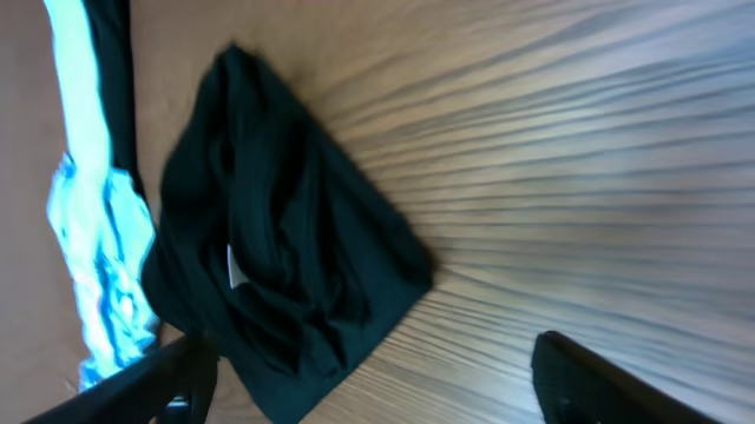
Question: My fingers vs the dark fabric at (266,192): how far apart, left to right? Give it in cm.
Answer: 6.3 centimetres left

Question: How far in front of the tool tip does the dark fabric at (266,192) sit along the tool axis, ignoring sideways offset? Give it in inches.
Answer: Roughly 5.3 inches

